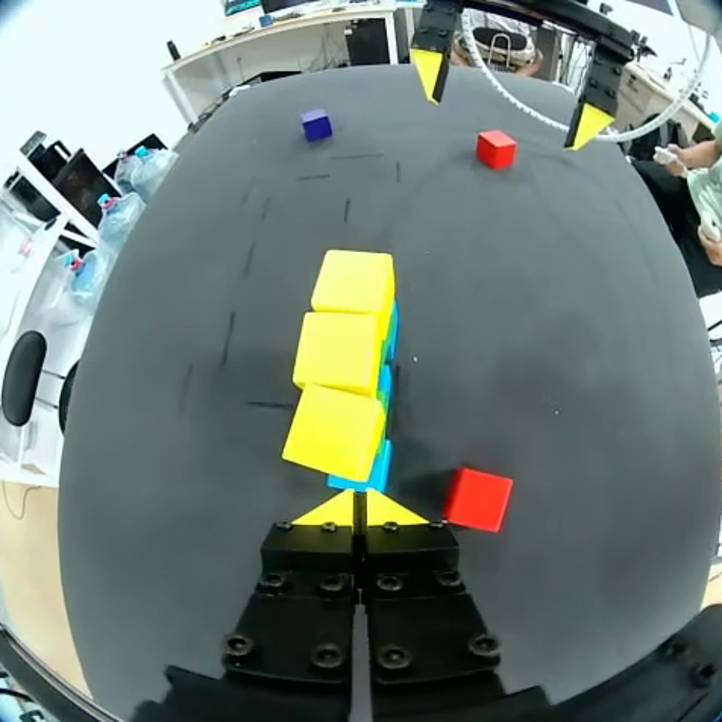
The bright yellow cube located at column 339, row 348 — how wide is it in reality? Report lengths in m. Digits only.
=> 0.033
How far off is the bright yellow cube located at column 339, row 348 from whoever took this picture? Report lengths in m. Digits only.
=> 0.124
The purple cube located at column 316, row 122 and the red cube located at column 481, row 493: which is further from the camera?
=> purple cube
